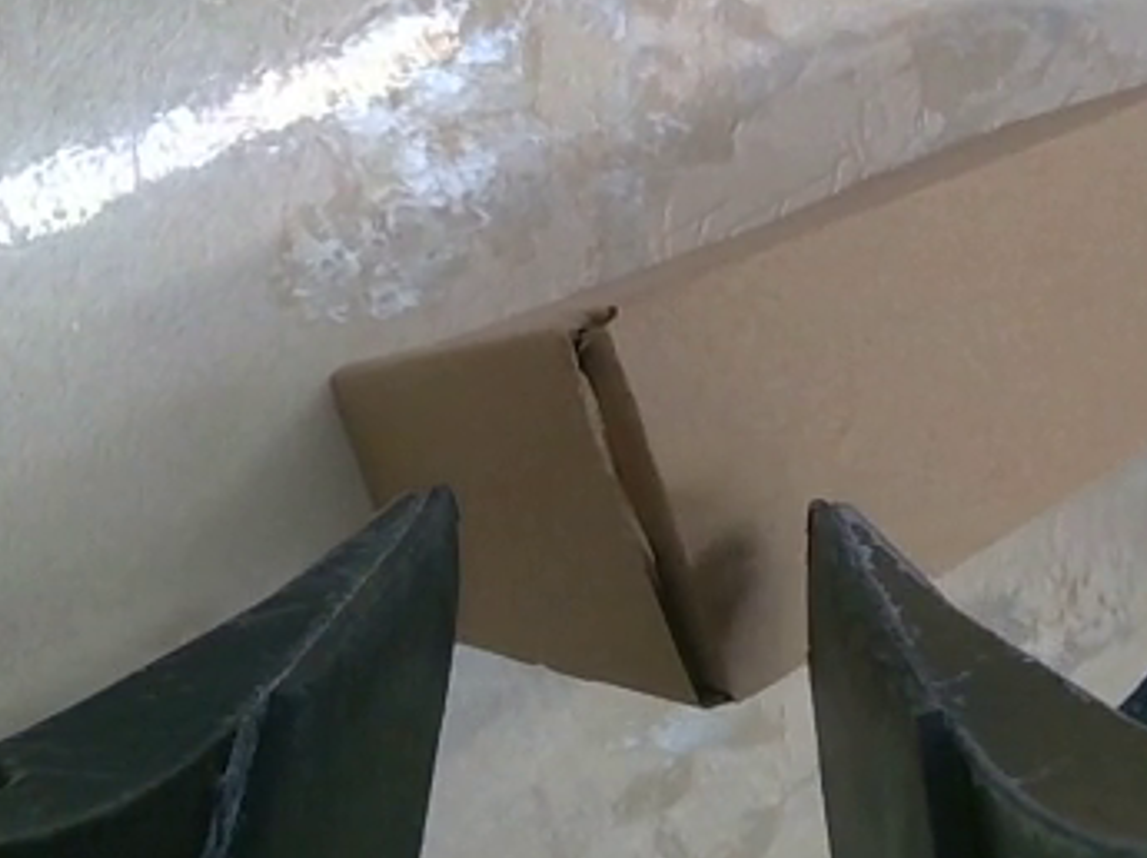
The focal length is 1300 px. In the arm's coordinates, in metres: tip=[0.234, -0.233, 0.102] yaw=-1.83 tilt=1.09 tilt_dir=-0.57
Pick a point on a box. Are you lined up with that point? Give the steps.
Box: pixel (955, 340)
Where the gripper would land if lowered vertically: (611, 524)
Error right in the picture ≈ 0.050 m
Error up in the picture ≈ 0.025 m
Picture right, in the arm's axes = (cos(yaw), sin(yaw)) = (cos(-1.83), sin(-1.83)) = (-0.256, -0.967)
Picture up, in the arm's axes = (-sin(yaw), cos(yaw)) = (0.967, -0.256)
Move = error right * picture right + error up * picture up = 0.050 * (-0.256, -0.967) + 0.025 * (0.967, -0.256) = (0.011, -0.055) m
New position = tip + move = (0.234, -0.233) + (0.011, -0.055) = (0.245, -0.288) m
Length of the move = sqrt(0.011^2 + (-0.055)^2) = 0.056 m
Lined up (within 0.02 m)? 0.056 >= 0.02, so no
